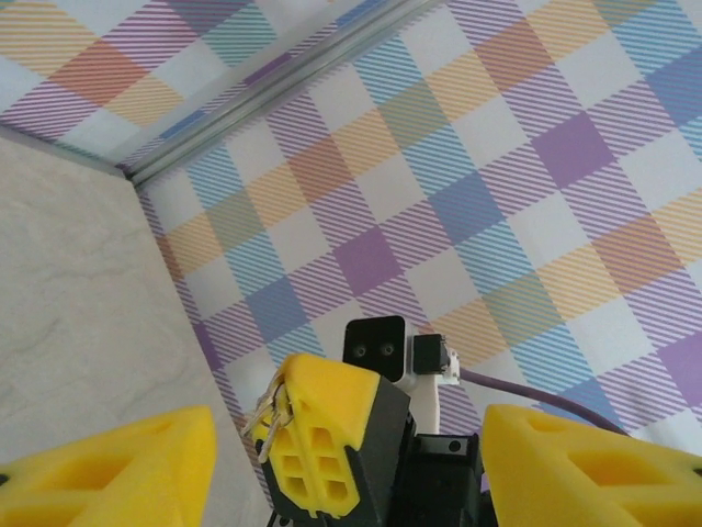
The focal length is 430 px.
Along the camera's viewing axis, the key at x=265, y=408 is 166 millimeters out.
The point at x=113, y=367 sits 506 millimeters from the camera.
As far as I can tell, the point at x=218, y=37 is 602 millimeters from the camera.
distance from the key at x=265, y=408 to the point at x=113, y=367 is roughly 423 millimeters
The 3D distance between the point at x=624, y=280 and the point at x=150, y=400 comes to 674 millimeters.
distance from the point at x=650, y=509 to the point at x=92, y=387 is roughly 526 millimeters
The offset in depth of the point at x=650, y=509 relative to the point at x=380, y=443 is -114 millimeters.
